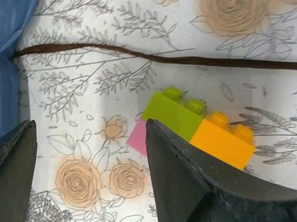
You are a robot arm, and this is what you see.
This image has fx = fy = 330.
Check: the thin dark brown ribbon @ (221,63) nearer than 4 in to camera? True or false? False
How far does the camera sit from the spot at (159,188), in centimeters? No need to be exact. It's roughly 12 cm from the lens.
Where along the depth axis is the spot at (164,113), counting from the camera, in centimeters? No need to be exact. Somewhere near 20 cm.
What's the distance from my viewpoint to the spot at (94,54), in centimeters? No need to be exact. The depth is 24 cm.
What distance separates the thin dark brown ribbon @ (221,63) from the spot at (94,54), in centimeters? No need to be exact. It comes to 9 cm.
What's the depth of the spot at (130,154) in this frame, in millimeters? 240 mm.
